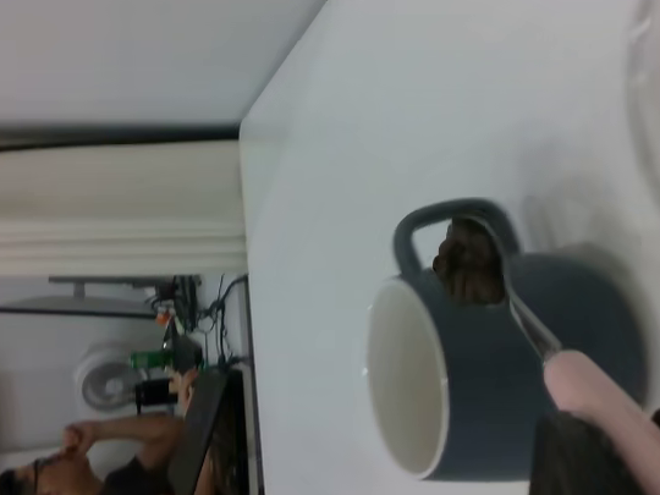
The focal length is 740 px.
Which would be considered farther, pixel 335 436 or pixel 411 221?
pixel 335 436

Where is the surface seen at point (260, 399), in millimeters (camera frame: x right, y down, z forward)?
(-84, 186, 906)

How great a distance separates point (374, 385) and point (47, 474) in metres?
1.975

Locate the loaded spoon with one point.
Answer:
(471, 262)

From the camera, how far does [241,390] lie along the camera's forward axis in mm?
1393

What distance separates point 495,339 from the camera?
0.864 ft

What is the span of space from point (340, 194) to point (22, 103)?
0.432m

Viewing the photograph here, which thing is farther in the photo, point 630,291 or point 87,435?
point 87,435

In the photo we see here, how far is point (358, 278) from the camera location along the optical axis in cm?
57.2

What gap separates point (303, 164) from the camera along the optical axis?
27.10 inches

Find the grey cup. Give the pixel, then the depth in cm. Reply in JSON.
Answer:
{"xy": [500, 355], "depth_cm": 26.2}

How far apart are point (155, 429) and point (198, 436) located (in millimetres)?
836

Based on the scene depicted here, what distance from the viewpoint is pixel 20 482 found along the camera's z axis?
2.036m

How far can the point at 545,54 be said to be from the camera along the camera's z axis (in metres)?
0.338

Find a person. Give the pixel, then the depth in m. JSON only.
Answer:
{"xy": [86, 488], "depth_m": 2.083}

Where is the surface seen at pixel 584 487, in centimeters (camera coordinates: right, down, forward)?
(3.3, 3.1, 9.8)

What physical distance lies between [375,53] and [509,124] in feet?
0.583

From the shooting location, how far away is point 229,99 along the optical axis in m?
0.855

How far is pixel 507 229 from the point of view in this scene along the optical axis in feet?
1.093

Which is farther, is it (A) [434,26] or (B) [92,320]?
(B) [92,320]
